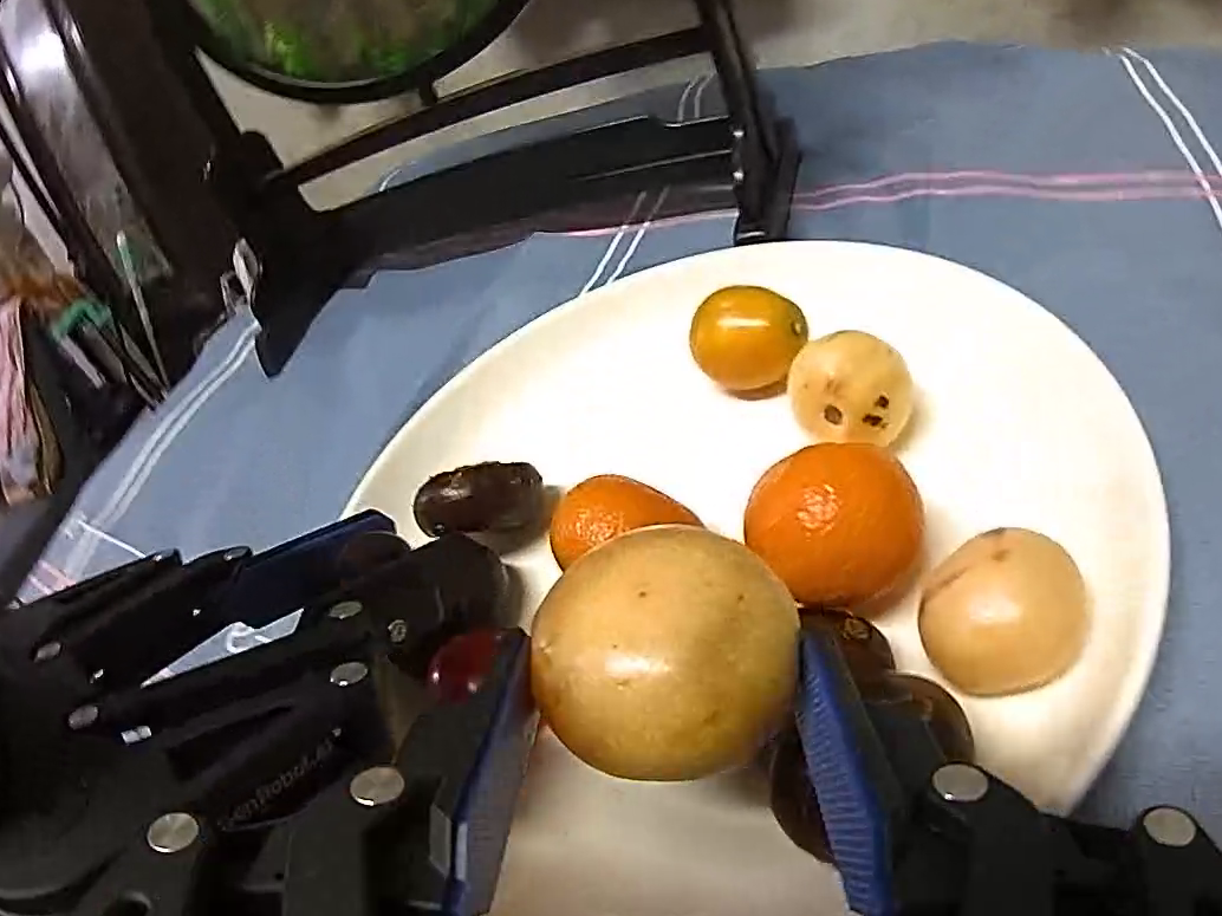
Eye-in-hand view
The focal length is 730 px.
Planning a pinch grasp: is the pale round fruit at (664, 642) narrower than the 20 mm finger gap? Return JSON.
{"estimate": false}
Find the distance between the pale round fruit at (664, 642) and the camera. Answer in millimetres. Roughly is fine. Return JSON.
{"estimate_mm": 105}
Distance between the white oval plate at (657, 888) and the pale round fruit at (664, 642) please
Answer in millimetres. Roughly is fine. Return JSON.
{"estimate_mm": 87}
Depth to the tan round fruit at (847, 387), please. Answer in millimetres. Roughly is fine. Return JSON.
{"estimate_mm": 207}
